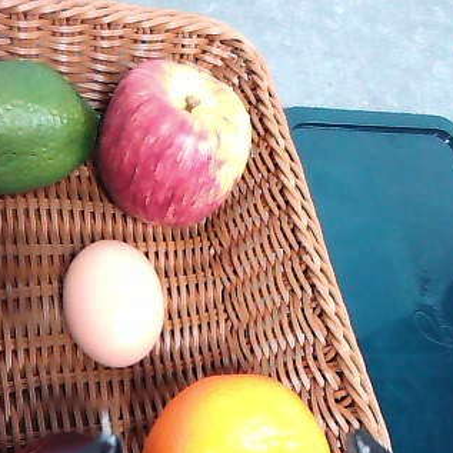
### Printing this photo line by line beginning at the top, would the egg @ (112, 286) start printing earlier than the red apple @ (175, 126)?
no

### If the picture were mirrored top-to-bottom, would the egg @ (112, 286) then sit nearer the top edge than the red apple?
yes

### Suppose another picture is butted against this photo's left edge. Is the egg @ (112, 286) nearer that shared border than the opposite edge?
yes

